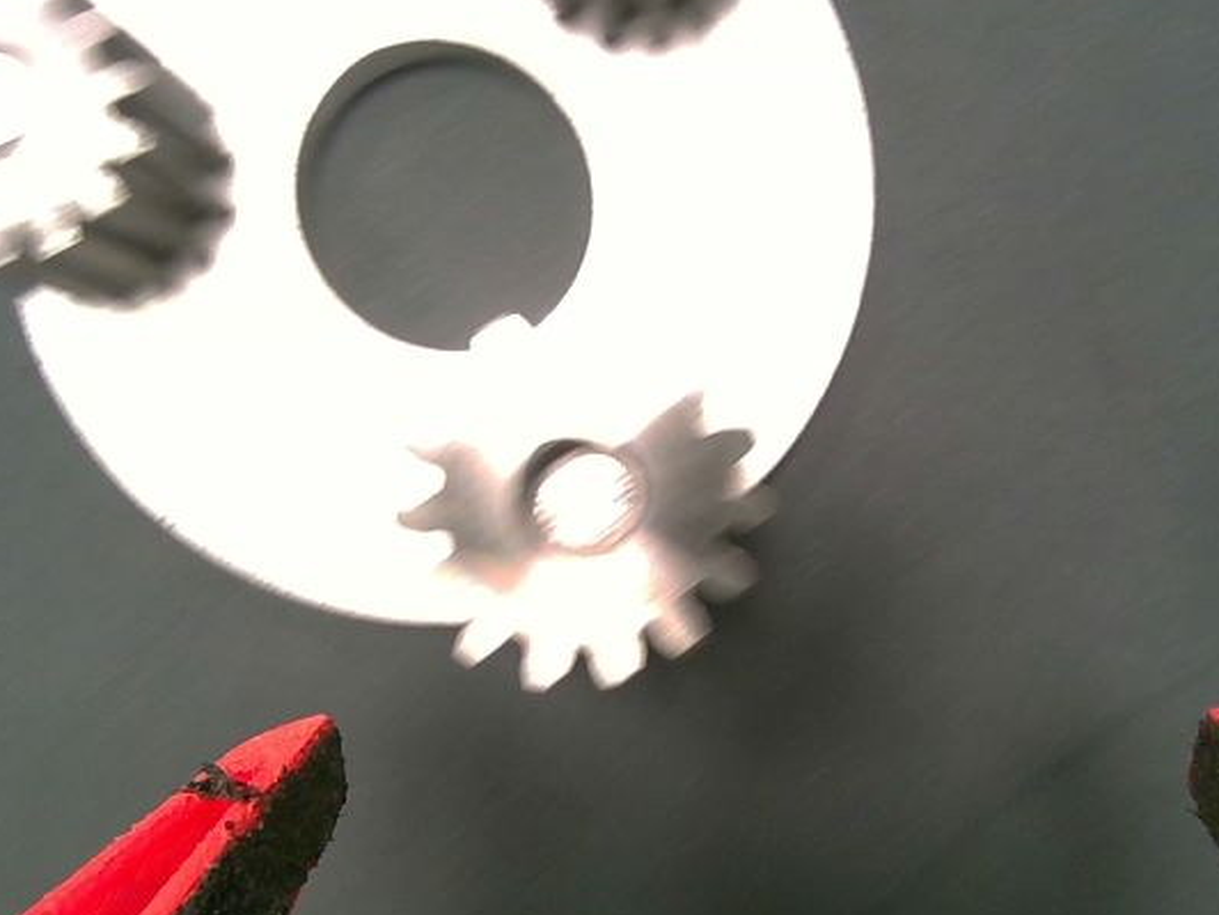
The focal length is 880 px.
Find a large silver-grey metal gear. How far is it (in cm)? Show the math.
Position in the image: (585, 542)
Opposite edges: (447, 584), (736, 468)
Size in the image = √((736 − 447)² + (584 − 468)²) = 311 px
Physical size ≈ 4.1 cm
Depth = focal length × physical size / size in the image = 880 × 4.1 / 311 = 11.6 cm
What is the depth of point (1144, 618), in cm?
16.3
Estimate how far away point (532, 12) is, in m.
0.141
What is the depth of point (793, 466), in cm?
15.7
